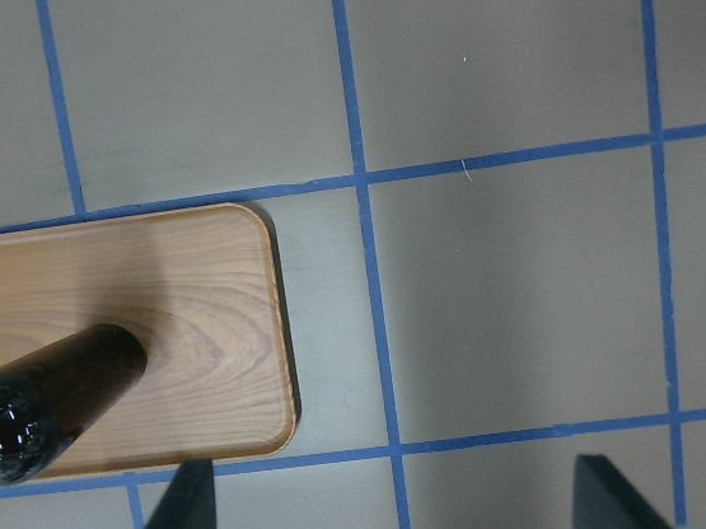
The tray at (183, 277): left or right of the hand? left
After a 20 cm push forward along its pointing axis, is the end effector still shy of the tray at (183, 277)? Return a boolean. True
